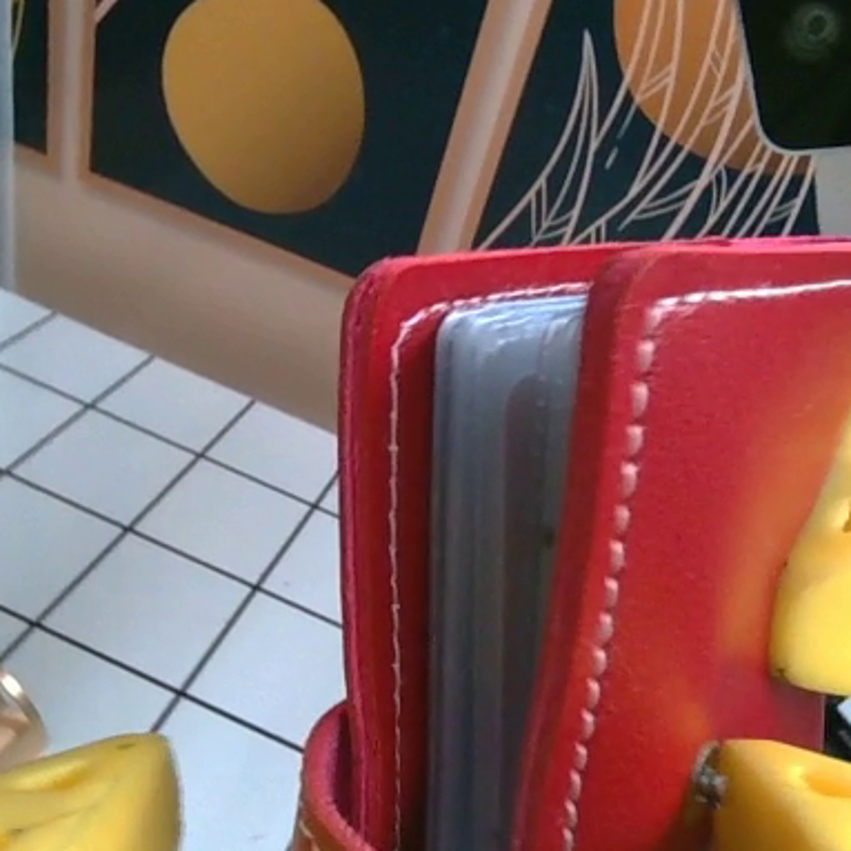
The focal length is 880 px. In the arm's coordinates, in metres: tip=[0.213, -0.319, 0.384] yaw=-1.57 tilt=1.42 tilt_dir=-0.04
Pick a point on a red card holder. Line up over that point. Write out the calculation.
Red card holder: pixel (729, 354)
Going straight down, the gripper lands at: (444, 780)
Offset right in the picture ≈ 0.010 m
Offset up in the picture ≈ 0.007 m
Picture right, in the arm's axes = (cos(yaw), sin(yaw)) = (cos(-1.57), sin(-1.57)) = (0.001, -1.000)
Picture up, in the arm's axes = (-sin(yaw), cos(yaw)) = (1.000, 0.001)
Move = offset right × picture right + offset up × picture up = 0.010 × (0.001, -1.000) + 0.007 × (1.000, 0.001) = (0.007, -0.010) m
New position = tip + move = (0.213, -0.319) + (0.007, -0.010) = (0.220, -0.329) m
Length of the move = √(0.007² + (-0.010)²) = 0.012 m
Already lined up (within 0.02 m)? 0.012 < 0.02, so yes
